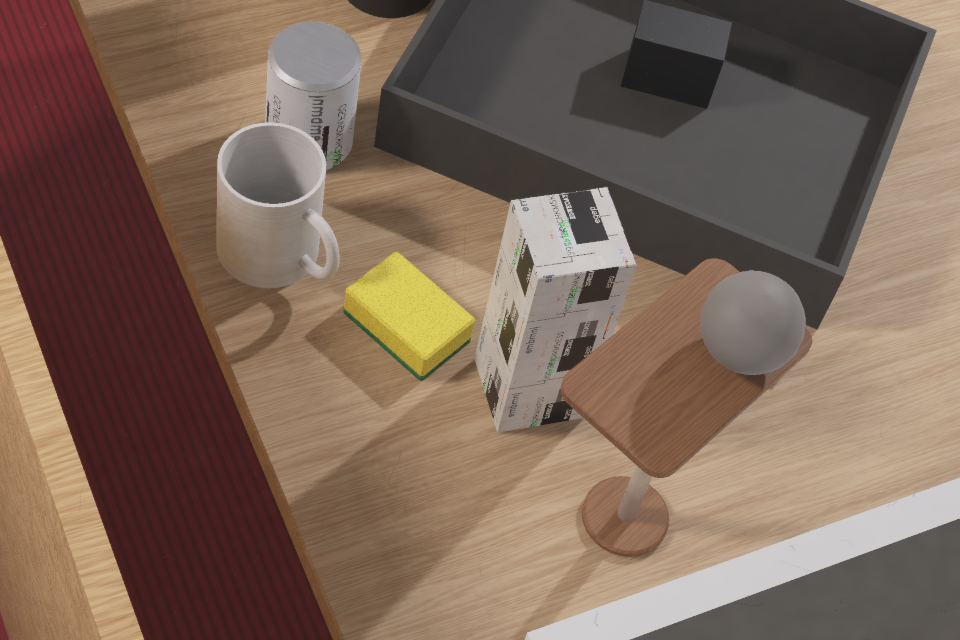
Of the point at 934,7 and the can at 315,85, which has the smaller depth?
can at 315,85
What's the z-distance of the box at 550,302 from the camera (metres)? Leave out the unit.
1.24
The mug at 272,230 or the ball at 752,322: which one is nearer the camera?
ball
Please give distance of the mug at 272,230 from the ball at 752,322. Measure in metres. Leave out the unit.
0.41
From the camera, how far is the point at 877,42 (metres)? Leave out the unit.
1.61
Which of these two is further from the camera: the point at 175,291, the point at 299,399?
point at 175,291
